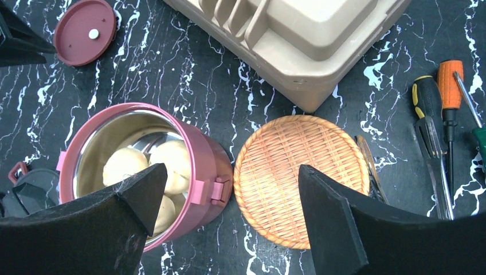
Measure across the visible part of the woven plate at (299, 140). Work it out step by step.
Physical size ≈ 17.6 cm
Opposite edges: (248, 221), (344, 132)
Apparent size = √((344 - 248)² + (221 - 132)²) = 131 px
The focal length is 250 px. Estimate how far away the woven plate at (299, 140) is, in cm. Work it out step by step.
Distance = focal length · physical size / apparent size = 250 · 17.6 / 131 = 33.6 cm
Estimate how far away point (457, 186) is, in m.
0.312
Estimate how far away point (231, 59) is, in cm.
41.4
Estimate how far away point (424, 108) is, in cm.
31.7
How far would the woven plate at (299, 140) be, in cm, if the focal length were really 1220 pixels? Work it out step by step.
Distance = focal length · physical size / apparent size = 1220 · 17.6 / 131 = 163.9 cm
